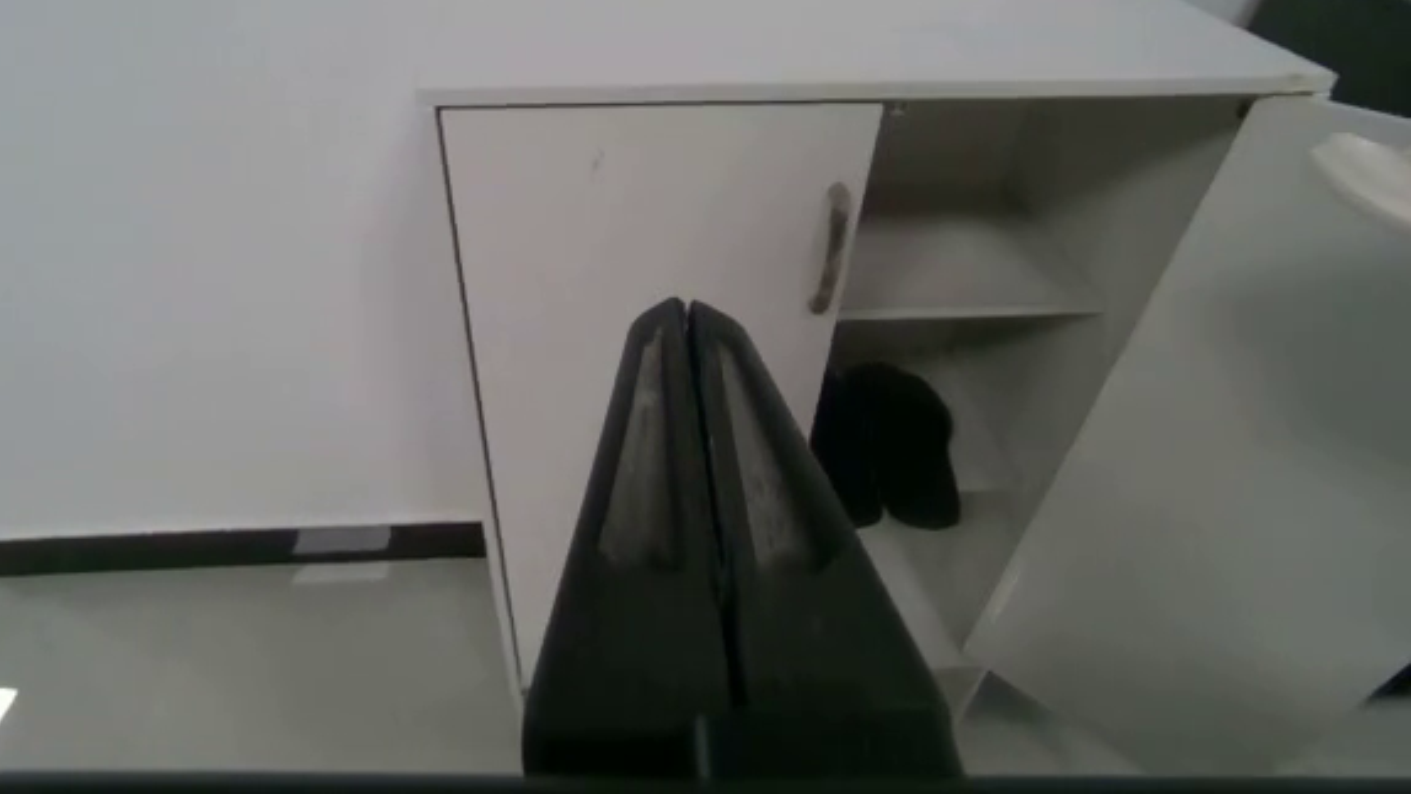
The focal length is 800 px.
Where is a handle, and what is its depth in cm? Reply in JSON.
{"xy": [1365, 168], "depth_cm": 45.0}
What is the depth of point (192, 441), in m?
0.902
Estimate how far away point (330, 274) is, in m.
0.778
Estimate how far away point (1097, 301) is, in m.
0.620
